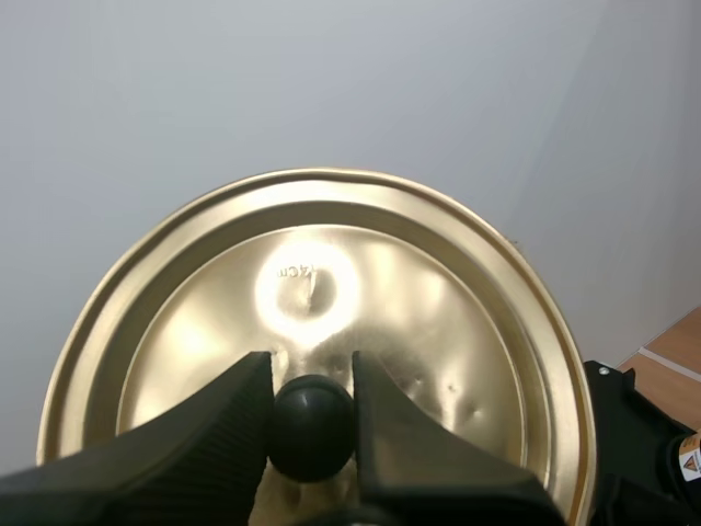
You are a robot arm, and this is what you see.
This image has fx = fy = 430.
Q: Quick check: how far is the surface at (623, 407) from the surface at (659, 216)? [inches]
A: roughly 17.6 inches
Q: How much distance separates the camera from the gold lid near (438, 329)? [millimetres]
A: roughly 142 millimetres
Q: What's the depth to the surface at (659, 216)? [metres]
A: roughly 0.608 metres
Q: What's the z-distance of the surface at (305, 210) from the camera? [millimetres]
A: roughly 145 millimetres
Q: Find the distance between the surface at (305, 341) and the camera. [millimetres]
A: roughly 140 millimetres
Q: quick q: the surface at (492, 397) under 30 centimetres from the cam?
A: yes
